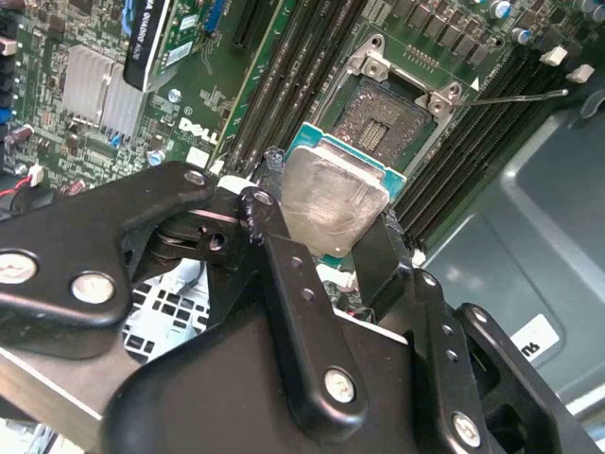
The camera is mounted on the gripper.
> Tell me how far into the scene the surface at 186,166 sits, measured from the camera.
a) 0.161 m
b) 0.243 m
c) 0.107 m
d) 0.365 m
c
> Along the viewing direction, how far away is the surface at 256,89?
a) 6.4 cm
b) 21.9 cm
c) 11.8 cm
b
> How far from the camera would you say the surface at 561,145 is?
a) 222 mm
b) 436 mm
a
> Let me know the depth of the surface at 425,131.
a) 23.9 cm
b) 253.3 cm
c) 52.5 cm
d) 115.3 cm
a
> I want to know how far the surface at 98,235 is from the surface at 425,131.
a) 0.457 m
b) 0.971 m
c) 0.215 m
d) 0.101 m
c
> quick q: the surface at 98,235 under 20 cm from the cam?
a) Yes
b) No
a
